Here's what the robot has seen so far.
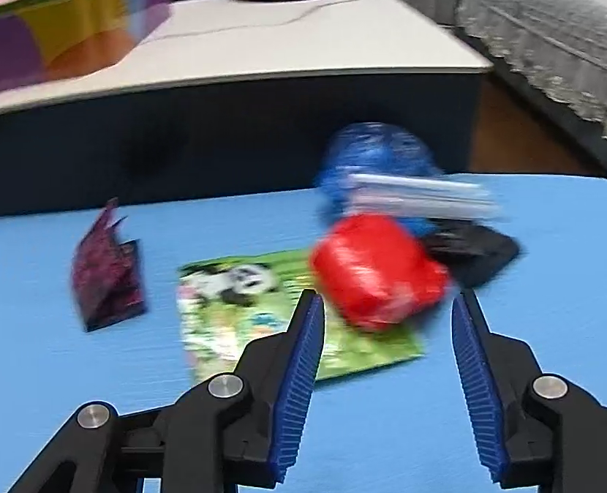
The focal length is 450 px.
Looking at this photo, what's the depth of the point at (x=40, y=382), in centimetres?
Maybe 22.1 cm.
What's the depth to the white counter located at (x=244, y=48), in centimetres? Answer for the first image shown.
That's 33.5 cm.
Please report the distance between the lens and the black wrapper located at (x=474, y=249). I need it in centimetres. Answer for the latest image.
Its depth is about 25.3 cm.
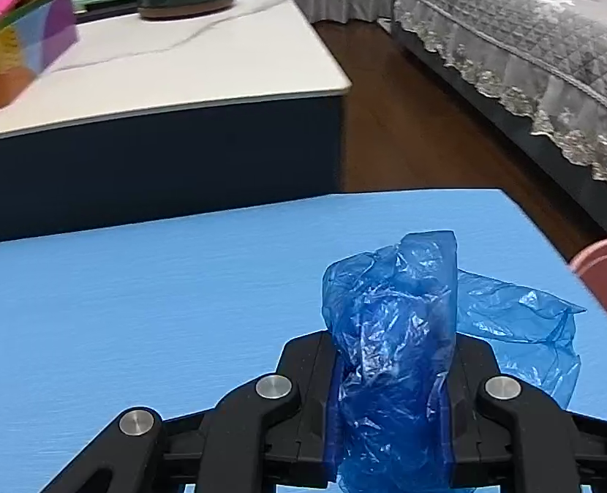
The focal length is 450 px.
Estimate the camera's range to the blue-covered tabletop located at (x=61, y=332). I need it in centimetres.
It's roughly 27.2 cm from the lens.
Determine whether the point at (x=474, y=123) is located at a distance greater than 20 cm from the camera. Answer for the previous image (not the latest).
yes
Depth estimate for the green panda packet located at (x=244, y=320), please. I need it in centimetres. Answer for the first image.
Looks like 23.0 cm.
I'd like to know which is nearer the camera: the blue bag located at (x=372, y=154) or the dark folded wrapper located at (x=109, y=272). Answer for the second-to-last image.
That's the dark folded wrapper.
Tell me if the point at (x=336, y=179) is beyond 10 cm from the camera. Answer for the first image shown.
yes
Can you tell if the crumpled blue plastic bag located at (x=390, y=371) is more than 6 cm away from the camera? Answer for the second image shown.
yes
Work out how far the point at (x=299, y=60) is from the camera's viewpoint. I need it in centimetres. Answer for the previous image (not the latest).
Looks like 30.5 cm.
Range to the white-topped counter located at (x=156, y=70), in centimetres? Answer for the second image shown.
Estimated at 35.6 cm.
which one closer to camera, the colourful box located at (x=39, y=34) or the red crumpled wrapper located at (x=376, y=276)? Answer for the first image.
Closer: the red crumpled wrapper
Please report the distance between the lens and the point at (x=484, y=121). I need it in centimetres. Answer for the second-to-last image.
About 113.5 cm.
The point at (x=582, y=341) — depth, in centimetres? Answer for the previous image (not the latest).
Its depth is about 21.7 cm.
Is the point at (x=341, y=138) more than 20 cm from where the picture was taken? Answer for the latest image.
yes
